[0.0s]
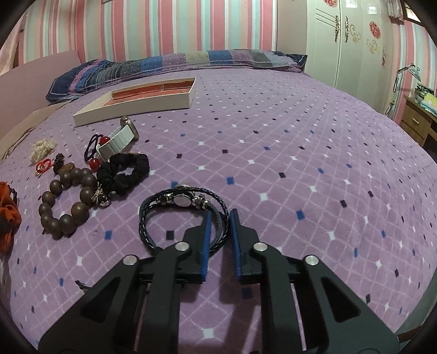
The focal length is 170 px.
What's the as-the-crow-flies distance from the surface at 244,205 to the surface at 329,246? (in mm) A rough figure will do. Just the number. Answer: 79
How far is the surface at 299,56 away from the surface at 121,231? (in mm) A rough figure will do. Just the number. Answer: 1580
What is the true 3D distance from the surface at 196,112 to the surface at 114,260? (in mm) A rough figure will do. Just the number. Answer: 279
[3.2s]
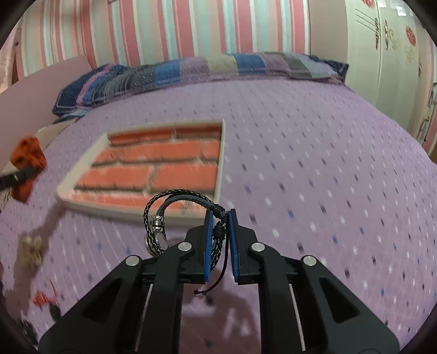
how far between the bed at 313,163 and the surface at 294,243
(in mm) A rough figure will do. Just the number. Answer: 165
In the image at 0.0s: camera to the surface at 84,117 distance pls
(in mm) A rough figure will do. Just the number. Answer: 311
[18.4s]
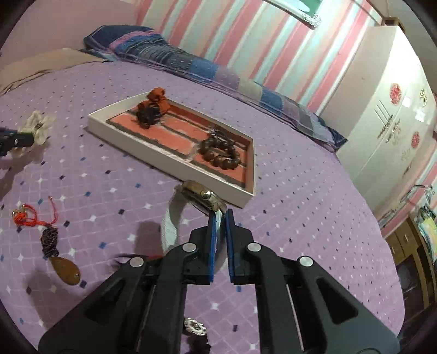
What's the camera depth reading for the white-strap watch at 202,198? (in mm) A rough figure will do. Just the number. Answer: 122
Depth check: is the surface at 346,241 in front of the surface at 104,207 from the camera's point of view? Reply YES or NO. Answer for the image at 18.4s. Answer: NO
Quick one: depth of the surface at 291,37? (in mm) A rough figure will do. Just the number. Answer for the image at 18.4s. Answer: 1107
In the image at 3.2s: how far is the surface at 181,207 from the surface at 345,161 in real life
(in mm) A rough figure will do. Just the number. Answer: 315
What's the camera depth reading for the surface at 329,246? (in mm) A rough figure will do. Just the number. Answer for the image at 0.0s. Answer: 101
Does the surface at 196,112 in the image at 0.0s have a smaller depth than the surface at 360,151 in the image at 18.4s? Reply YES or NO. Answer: YES
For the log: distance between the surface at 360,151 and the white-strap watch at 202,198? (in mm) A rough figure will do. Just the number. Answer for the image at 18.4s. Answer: 1604
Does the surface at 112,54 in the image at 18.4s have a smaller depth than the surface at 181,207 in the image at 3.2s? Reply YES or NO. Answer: NO
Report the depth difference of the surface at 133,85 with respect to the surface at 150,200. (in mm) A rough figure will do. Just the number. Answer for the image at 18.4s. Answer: 296
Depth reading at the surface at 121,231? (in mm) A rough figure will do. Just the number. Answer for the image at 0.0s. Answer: 113
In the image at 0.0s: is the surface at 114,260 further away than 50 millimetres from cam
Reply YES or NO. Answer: YES
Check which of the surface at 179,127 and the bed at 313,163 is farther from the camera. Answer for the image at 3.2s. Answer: surface at 179,127
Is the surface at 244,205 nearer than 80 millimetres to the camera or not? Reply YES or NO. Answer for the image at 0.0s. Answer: NO
